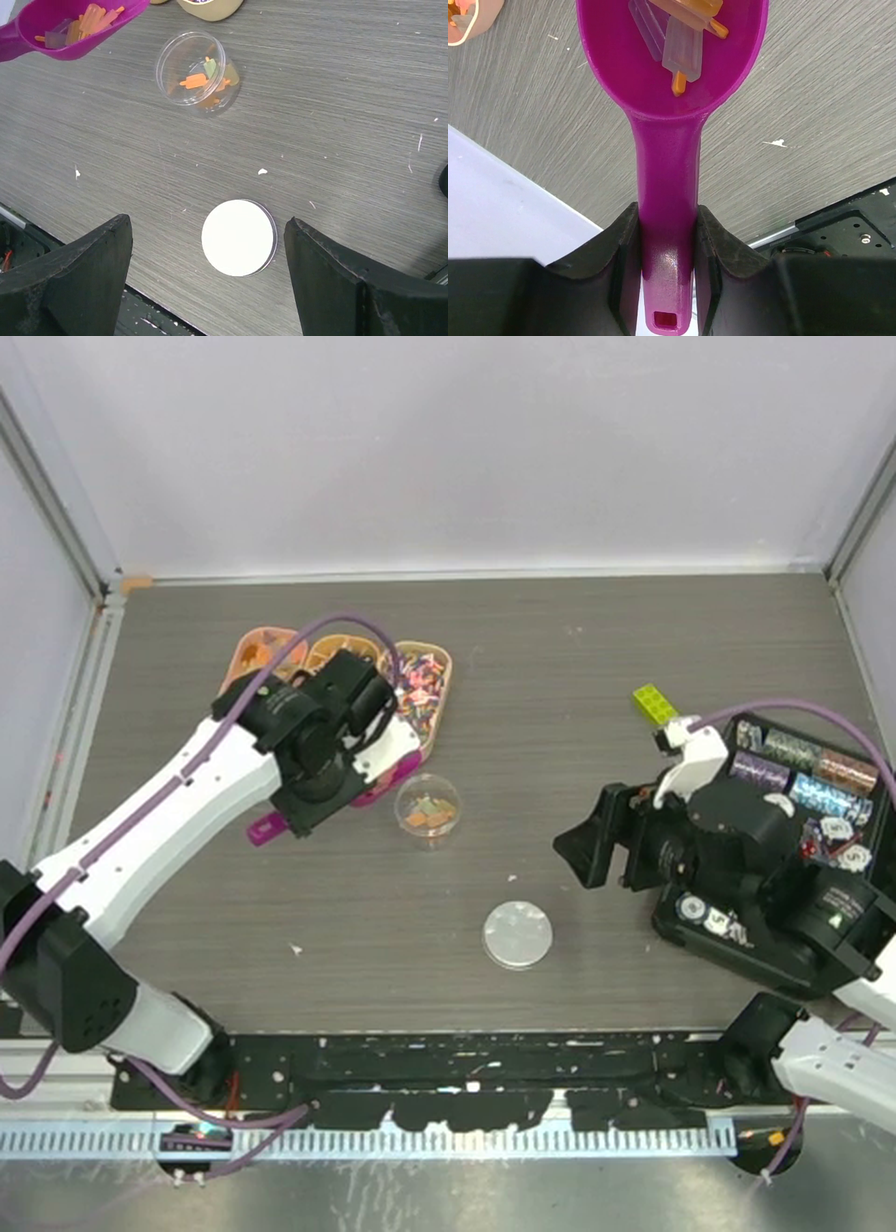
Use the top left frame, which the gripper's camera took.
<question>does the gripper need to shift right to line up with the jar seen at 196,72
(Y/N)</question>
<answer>N.</answer>
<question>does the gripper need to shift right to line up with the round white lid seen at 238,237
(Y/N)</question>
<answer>Y.</answer>
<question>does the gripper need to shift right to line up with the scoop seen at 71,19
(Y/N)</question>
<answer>N.</answer>
